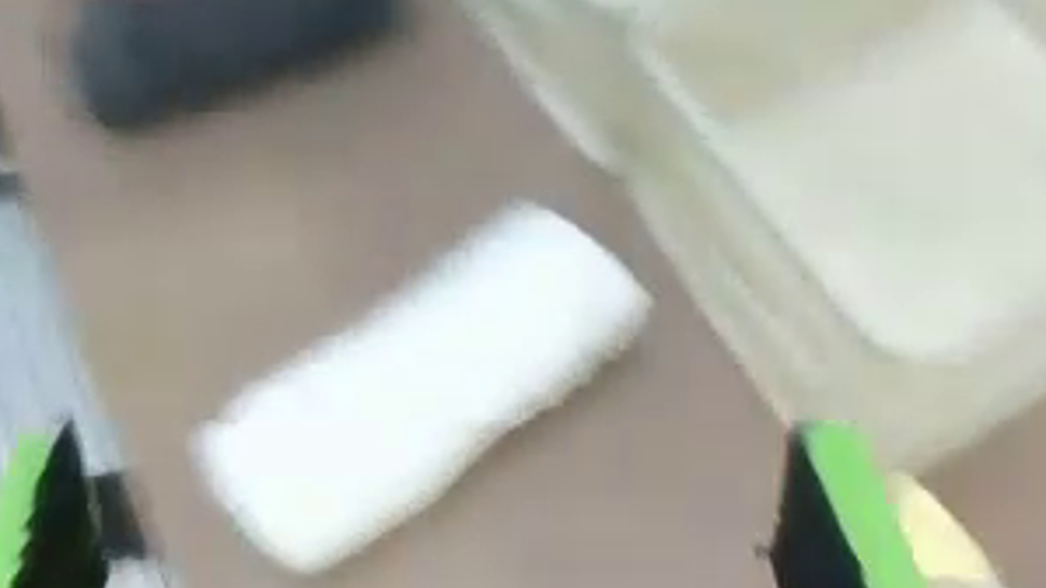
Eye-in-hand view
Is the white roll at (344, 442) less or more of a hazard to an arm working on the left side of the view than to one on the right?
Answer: More.
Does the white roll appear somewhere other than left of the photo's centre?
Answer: No.
